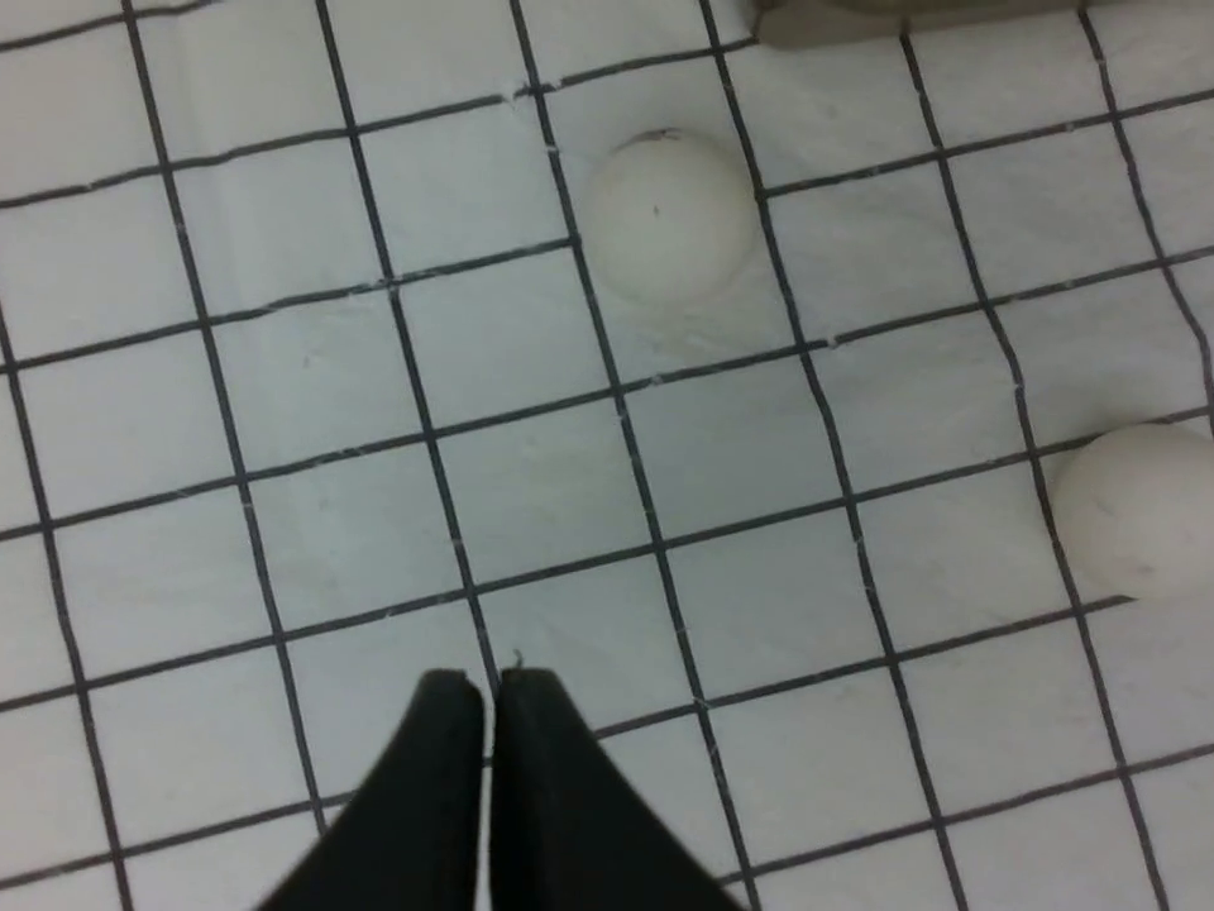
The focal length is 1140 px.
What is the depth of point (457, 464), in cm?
27.7
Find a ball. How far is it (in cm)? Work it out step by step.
Pixel: (1155, 491)
Edge pixels: (1138, 427), (1172, 595)
Size in the image = √((1172 - 1138)² + (595 - 427)²) = 171 px
Actual size ≈ 3.8 cm
Distance = focal length · actual size / size in the image = 1140 · 3.8 / 171 = 25.3 cm
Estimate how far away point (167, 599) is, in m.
0.271
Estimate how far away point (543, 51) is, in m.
0.290
